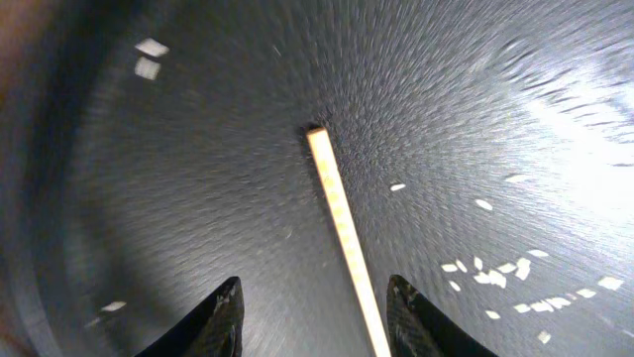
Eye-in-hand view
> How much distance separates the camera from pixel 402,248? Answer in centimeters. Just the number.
15.4
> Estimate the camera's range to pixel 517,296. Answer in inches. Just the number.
6.7
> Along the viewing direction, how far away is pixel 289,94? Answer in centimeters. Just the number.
12.8
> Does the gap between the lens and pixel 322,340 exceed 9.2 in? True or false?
false
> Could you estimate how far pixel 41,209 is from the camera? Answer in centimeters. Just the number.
13.8
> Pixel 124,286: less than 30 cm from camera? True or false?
true
